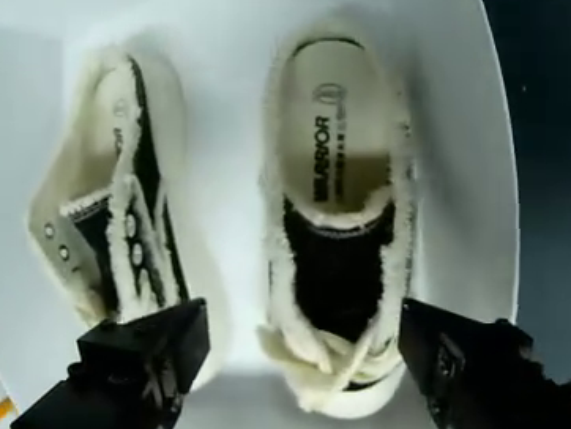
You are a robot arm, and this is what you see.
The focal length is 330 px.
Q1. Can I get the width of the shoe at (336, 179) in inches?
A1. 2.3 in

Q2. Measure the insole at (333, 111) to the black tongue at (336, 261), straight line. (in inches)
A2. 3.5 in

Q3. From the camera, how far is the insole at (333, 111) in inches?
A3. 7.5 in

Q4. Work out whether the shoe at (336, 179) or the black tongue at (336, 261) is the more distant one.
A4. the shoe

